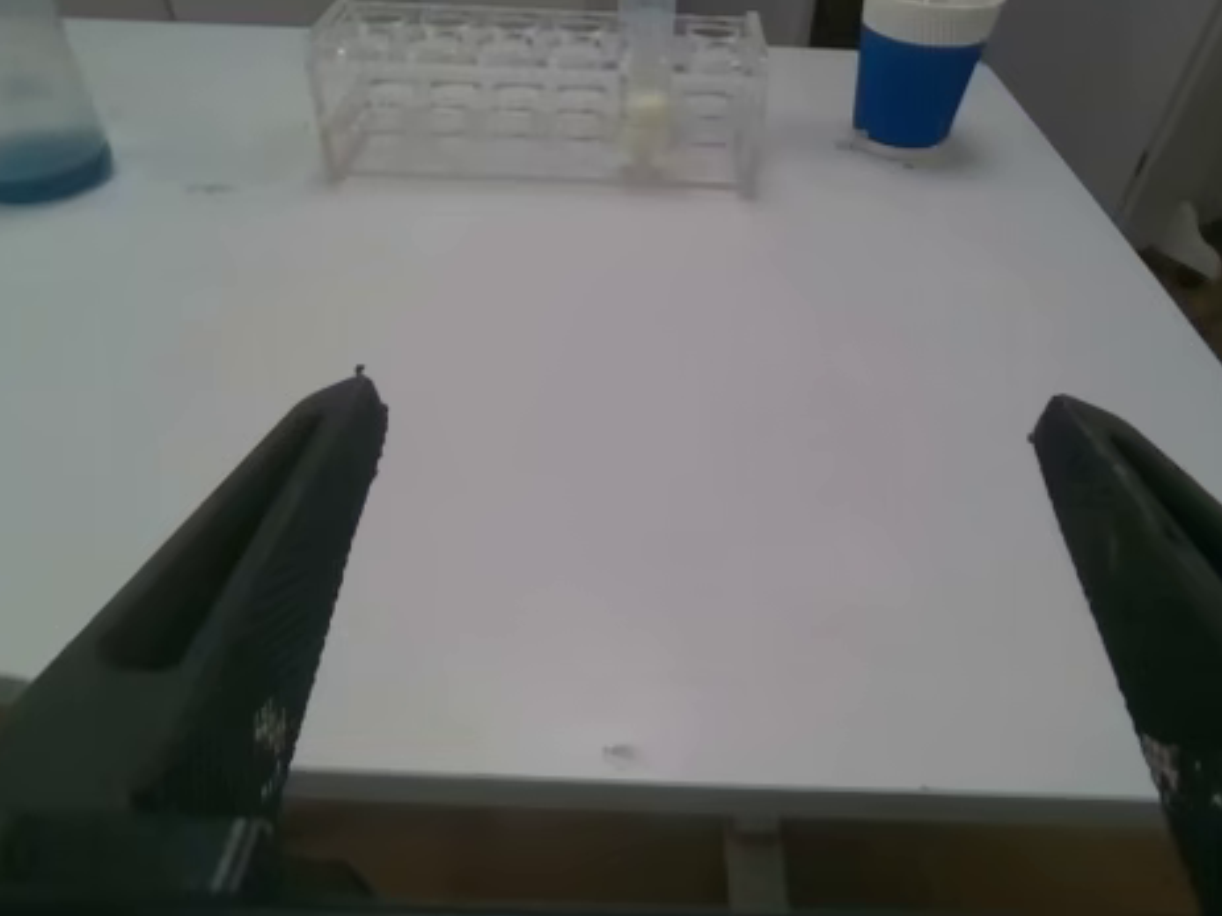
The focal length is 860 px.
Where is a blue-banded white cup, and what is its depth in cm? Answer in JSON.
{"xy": [927, 25], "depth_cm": 45.6}
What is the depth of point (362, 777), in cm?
23.6
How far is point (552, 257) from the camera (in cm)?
42.3
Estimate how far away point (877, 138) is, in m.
0.514
